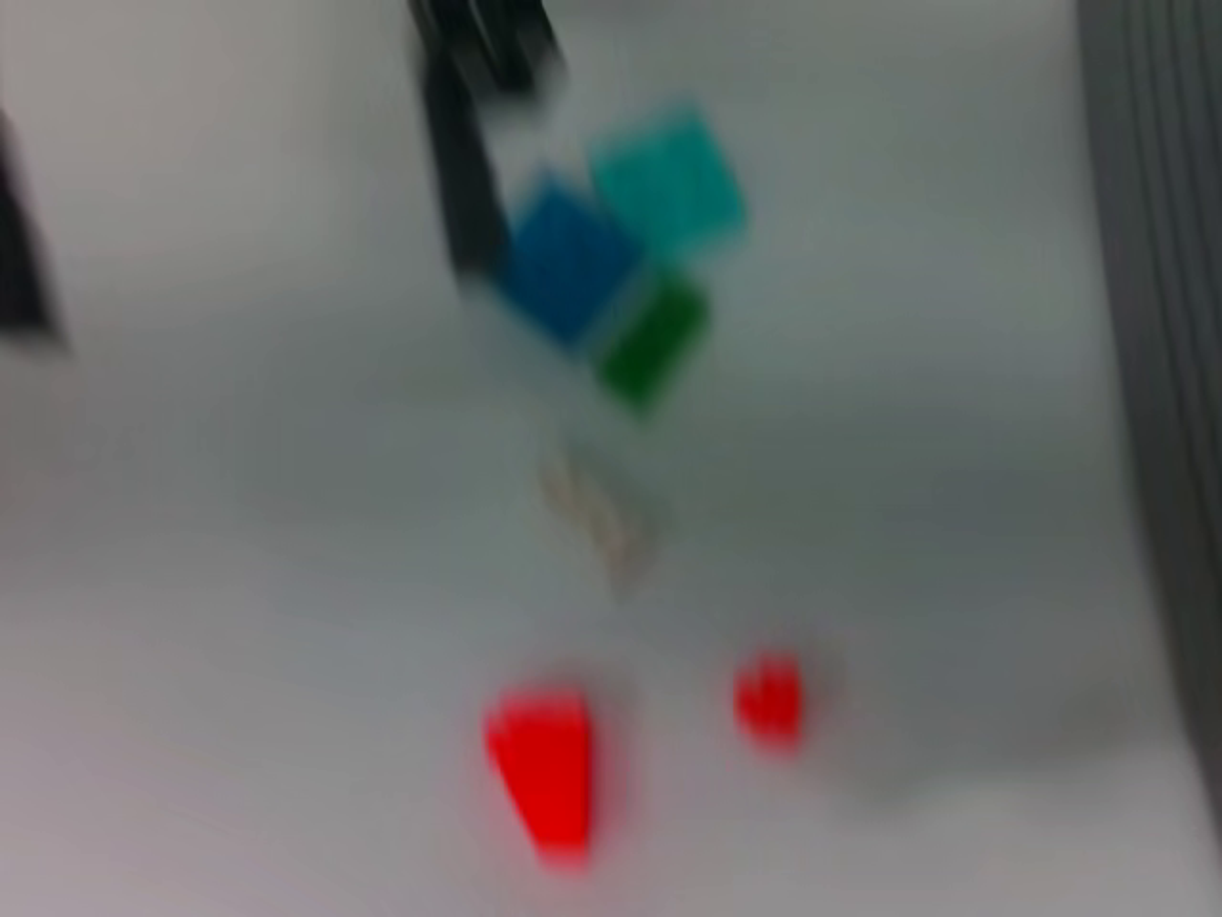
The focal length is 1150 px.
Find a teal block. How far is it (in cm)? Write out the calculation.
Position in the image: (663, 176)
Opposite edges: (611, 213), (726, 163)
Size in the image = sqrt((726 - 611)^2 + (213 - 163)^2) = 125 px
Actual size ≈ 3.5 cm
Depth = focal length * actual size / size in the image = 1150 * 3.5 / 125 = 32.2 cm
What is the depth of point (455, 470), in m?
0.29
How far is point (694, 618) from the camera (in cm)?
28.4
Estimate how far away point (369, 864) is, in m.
0.27
